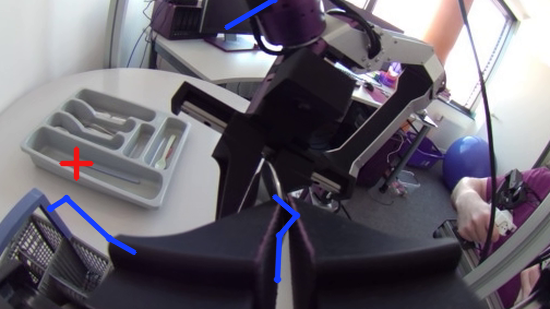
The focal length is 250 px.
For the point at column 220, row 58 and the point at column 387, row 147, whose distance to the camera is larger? The point at column 387, row 147.
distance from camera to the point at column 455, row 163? 2.21 m.
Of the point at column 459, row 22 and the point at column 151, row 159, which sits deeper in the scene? The point at column 459, row 22.
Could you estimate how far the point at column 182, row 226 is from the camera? 0.42 m.
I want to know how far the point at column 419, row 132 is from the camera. 1.66 m.
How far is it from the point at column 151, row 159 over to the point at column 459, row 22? 2.44 m.
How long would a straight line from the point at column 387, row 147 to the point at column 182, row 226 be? 1.57 m.
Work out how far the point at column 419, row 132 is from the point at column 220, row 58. 1.50 m.
